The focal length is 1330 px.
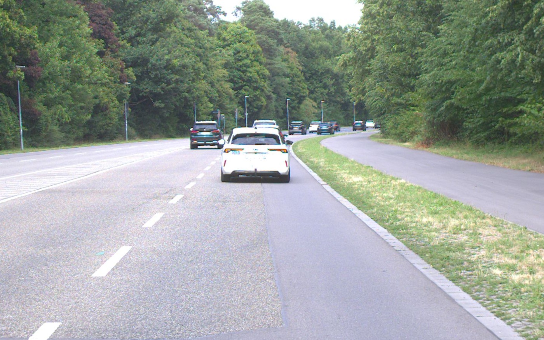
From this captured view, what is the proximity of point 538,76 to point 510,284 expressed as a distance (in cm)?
3229

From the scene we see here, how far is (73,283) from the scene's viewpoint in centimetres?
1255

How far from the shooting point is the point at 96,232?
18.3 m

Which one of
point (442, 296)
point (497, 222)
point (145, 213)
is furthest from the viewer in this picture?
point (145, 213)

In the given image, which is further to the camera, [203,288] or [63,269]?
[63,269]

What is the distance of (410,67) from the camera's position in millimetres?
79372

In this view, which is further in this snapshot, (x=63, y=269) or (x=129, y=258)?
(x=129, y=258)

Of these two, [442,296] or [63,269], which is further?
[63,269]

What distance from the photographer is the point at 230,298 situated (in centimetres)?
1166

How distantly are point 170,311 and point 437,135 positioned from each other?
55.2 meters

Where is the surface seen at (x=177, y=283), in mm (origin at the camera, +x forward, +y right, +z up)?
(12745, -904, -1075)

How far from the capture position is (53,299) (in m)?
11.5

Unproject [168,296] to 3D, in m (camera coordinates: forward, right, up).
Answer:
(11.68, -0.91, -1.10)

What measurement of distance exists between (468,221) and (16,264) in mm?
7783

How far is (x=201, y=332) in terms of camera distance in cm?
977

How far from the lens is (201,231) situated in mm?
18551

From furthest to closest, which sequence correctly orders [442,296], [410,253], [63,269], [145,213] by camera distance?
1. [145,213]
2. [410,253]
3. [63,269]
4. [442,296]

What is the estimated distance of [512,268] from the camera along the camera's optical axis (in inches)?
542

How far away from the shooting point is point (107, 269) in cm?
1372

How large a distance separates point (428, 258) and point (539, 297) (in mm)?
3682

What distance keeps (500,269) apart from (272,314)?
406 cm

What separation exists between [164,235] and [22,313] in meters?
6.99

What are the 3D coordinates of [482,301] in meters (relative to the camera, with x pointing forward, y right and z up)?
(11.61, 1.83, -1.14)
